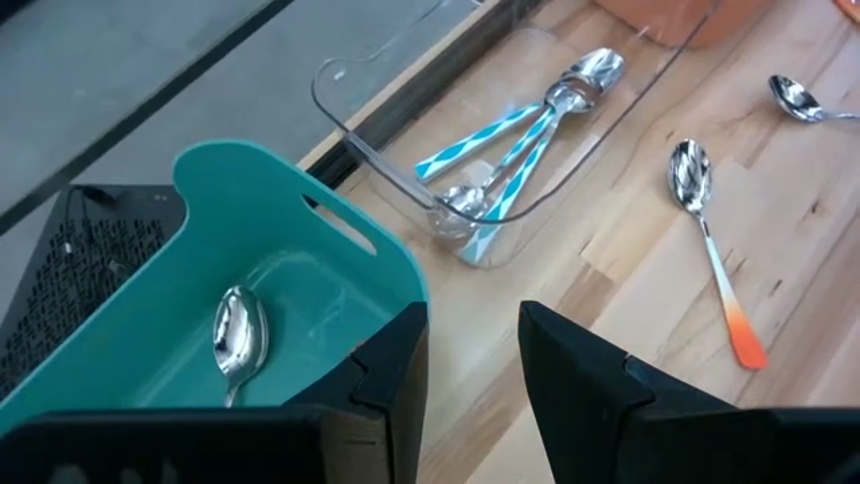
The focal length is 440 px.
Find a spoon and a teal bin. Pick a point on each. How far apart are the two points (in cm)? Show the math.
Spoon: pixel (691, 183), depth: about 32.7 cm
Teal bin: pixel (258, 241), depth: about 32.2 cm
Difference across the image: about 32.8 cm
Depth difference = 32.7 - 32.2 = 0.5 cm
Distance = sqrt(difference across the image^2 + depth difference^2) = sqrt(32.8^2 + 0.5^2) = 32.8 cm
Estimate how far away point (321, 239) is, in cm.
30.4
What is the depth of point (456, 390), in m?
0.30
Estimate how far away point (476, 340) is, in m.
0.31
